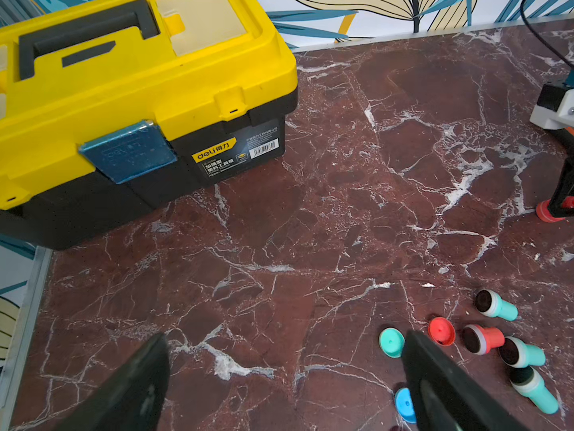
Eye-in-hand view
If the gripper has to reach the blue cap located at [405, 413], which way should it move vertically in the image, up or down?
[A] up
[B] down
Answer:
[B]
What horizontal direction, left or right, takes the blue cap located at [405, 413] to the yellow toolbox located at [75, 116] in this picture?
[A] right
[B] left
Answer:
[B]
Is 10 cm forward too far, in the sense that the gripper's fingertips would go past the blue cap located at [405, 413]?
[A] Yes
[B] No
Answer:
[A]
Does a 8 cm forward stroke of the gripper leave the fingertips short of the yellow toolbox located at [75, 116]?
[A] No
[B] Yes
Answer:
[B]
Regarding the picture, is the blue cap located at [405, 413] down or up from the yellow toolbox located at [75, 116]?
[A] down
[B] up
Answer:
[A]
